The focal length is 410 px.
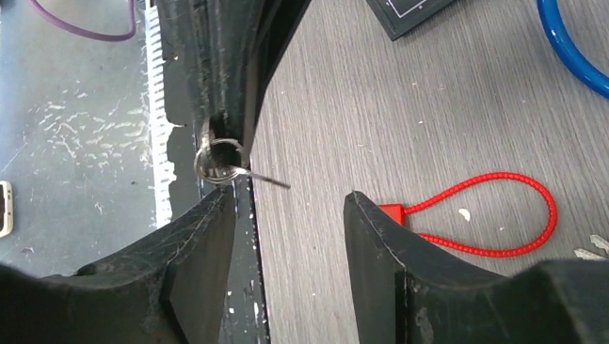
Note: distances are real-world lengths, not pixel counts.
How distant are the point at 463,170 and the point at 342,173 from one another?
0.338 ft

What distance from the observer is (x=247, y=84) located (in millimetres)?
111

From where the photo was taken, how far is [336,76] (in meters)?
0.38

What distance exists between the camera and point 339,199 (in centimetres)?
37.0

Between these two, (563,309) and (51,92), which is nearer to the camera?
(563,309)

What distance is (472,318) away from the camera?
50 mm

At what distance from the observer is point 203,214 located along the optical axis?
0.11 metres

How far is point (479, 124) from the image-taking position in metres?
0.33

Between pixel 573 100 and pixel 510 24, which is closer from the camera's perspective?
pixel 573 100

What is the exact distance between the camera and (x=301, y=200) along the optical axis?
15.23 inches

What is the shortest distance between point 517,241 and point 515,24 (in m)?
0.17

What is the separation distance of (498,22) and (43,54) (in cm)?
62.2

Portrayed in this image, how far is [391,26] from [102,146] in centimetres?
38.7

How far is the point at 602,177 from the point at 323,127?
22.0cm

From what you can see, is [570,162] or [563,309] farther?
[570,162]

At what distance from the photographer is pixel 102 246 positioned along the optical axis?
1.622 feet

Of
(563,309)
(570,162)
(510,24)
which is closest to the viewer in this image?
(563,309)

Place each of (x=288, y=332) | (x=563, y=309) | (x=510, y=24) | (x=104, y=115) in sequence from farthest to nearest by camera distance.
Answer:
(x=104, y=115), (x=288, y=332), (x=510, y=24), (x=563, y=309)

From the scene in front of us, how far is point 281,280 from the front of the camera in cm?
38.8

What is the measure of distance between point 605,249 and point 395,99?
0.19 metres

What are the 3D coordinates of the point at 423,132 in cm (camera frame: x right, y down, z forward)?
(10.0, -3.4, 34.4)

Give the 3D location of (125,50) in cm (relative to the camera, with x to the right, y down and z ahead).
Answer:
(-23.4, -16.0, 51.8)

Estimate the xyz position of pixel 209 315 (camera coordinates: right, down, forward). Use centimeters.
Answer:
(-2.6, 3.9, 11.1)
